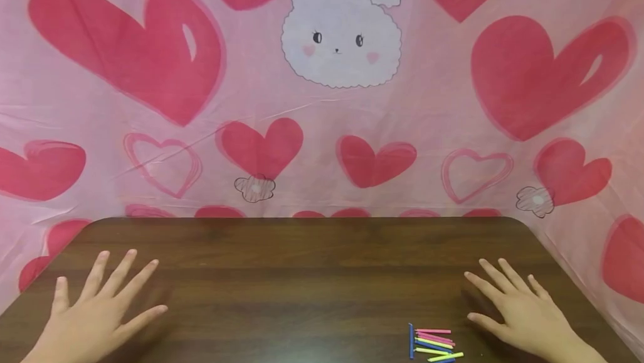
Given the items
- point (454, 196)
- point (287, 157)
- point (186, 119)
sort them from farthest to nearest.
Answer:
1. point (454, 196)
2. point (287, 157)
3. point (186, 119)

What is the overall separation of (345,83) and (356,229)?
34.7 centimetres

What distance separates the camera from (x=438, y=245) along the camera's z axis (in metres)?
0.61

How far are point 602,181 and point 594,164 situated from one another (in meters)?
0.04

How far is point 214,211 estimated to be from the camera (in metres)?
0.66

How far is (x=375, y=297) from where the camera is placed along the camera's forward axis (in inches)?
19.82

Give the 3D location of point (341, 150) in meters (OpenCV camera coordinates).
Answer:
(0.037, -0.065, 0.562)

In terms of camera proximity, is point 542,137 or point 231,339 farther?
point 542,137

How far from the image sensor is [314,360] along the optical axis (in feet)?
1.36

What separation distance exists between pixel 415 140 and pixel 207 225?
0.48 m

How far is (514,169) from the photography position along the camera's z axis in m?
0.58

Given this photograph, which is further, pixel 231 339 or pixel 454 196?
pixel 454 196

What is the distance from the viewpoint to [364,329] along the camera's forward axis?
45.5 centimetres

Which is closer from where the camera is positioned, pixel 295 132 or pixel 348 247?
pixel 295 132

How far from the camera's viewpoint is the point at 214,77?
46.8cm

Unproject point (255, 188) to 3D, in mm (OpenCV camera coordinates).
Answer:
(-139, 17, 621)

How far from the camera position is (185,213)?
2.207ft

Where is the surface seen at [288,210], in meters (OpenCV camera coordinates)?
(-0.077, 0.075, 0.676)

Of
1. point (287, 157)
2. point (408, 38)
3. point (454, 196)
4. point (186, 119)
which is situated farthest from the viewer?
point (454, 196)

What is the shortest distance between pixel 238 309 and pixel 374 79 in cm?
47.2

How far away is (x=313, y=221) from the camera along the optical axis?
26.60 inches

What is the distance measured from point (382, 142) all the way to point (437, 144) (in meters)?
0.11

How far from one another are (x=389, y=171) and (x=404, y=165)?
0.106 ft
